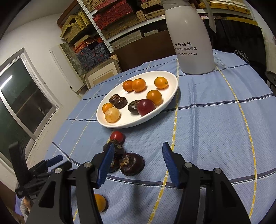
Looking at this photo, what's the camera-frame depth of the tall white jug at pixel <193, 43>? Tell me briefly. Roughly 0.221 m from the viewpoint.
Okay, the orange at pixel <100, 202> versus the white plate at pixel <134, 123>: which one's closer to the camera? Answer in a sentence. The orange is closest.
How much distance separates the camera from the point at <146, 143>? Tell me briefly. Looks like 0.206 m.
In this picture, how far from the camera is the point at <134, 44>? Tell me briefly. Approximately 0.948 m.
